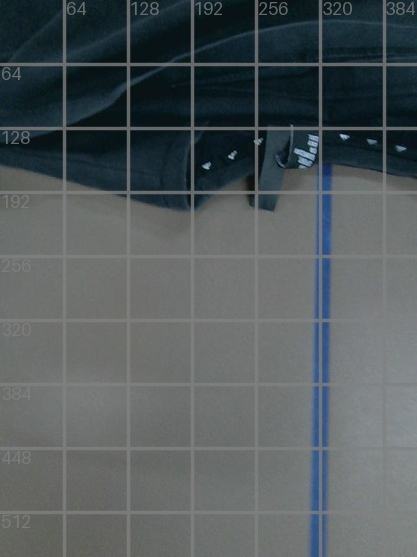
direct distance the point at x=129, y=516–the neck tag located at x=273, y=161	9.2 inches
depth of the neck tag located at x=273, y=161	10.1 inches
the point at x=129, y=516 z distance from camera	9.4 inches
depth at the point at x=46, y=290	10.1 inches
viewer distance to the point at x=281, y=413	9.8 inches
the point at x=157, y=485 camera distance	9.6 inches
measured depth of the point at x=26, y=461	9.5 inches
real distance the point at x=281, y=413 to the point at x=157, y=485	3.4 inches
